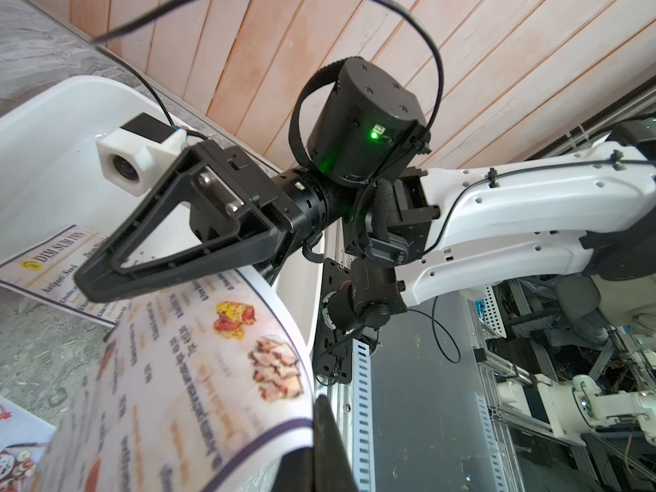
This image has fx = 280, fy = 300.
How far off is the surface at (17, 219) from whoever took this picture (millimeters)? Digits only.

254

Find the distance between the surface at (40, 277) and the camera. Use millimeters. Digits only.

193

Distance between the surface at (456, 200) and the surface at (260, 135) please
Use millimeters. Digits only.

454

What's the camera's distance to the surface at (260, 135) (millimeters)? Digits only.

573

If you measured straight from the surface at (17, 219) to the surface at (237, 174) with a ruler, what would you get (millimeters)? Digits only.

279

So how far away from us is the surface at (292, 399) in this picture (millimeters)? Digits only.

87

